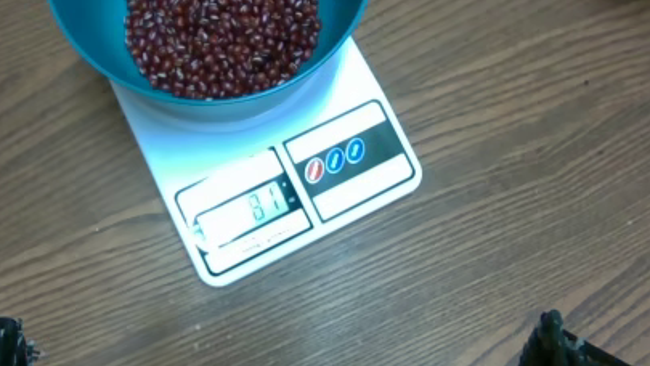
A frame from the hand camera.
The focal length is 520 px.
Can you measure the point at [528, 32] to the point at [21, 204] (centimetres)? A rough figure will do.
~36 cm.
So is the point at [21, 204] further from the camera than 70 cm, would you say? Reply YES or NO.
NO.
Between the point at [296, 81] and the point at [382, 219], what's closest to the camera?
The point at [296, 81].
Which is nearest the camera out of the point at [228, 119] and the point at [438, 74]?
The point at [228, 119].
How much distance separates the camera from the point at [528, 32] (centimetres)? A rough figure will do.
~38 cm.
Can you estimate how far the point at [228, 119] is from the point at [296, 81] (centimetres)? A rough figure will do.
~7 cm.
